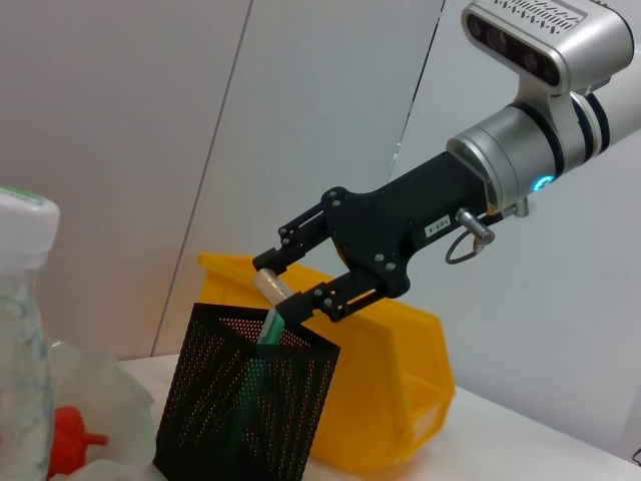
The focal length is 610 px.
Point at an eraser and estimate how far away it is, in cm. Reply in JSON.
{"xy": [266, 285], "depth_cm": 39.2}
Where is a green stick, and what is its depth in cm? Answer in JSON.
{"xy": [273, 327], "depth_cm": 39.7}
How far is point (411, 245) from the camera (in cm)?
36.6
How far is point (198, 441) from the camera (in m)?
0.37
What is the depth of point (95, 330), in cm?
53.0
